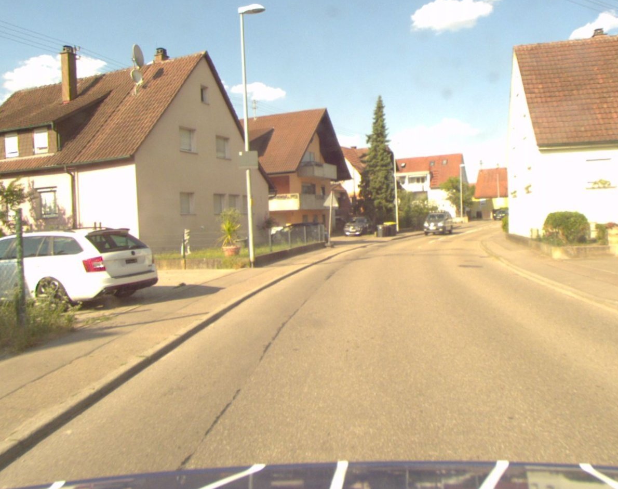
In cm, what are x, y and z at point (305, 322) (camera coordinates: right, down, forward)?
(-3, 128, 794)

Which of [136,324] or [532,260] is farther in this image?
[532,260]

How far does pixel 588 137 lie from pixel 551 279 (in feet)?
30.6

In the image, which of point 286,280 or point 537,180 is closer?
point 286,280

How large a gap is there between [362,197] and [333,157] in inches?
205

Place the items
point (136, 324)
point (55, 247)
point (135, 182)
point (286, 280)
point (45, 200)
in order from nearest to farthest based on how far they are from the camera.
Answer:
point (136, 324) → point (55, 247) → point (286, 280) → point (135, 182) → point (45, 200)

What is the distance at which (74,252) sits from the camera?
27.3ft

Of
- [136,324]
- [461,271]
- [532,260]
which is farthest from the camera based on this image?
[532,260]

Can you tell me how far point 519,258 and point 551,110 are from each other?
7064 mm

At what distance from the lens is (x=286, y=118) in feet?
137

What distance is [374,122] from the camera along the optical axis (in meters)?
44.3

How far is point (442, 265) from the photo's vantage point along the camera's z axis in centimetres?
1845

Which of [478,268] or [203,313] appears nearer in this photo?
[203,313]

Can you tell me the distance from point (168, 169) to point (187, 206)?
6.88 ft

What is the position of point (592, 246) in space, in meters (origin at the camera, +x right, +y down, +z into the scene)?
(10.81, 0.06, 17.23)

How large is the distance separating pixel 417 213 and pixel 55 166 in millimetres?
38719

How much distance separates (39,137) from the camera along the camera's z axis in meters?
21.4

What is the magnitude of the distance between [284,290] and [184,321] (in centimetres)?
383

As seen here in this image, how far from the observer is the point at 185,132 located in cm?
2156

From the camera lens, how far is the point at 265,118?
1687 inches

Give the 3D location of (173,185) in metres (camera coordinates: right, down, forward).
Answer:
(-5.71, -2.53, 20.56)

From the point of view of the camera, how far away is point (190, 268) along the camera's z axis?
1605 centimetres

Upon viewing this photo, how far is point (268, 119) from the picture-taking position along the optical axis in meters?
42.5
